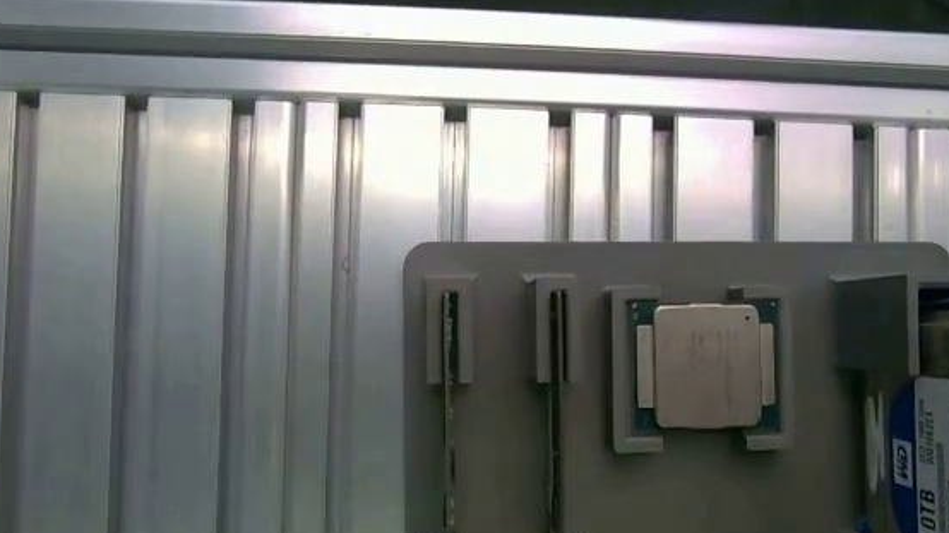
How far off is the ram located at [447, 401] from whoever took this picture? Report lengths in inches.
8.8 inches

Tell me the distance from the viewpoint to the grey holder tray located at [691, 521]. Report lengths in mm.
245 millimeters

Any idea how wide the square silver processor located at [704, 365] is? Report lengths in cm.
3.8 centimeters

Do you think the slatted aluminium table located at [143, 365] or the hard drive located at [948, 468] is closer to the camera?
the hard drive

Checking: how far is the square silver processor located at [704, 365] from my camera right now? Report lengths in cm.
23.3 centimeters

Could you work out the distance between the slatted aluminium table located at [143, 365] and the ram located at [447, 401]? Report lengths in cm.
11.6 centimeters

